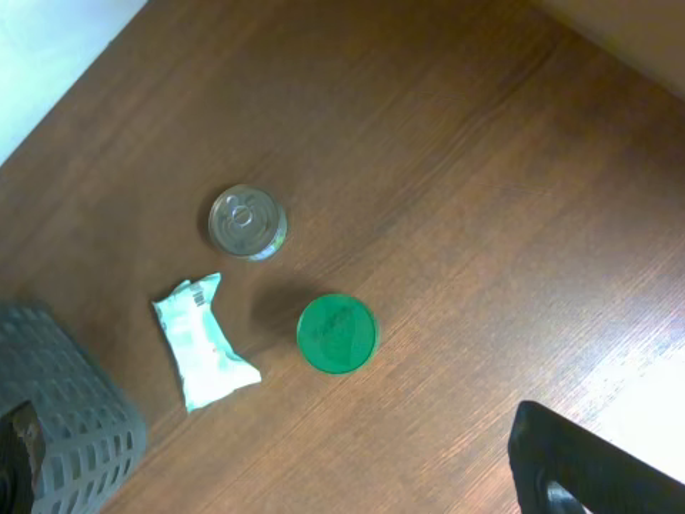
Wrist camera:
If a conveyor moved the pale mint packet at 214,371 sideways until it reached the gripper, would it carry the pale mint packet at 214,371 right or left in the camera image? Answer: Right.
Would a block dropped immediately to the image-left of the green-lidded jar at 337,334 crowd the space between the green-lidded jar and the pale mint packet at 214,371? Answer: Yes.
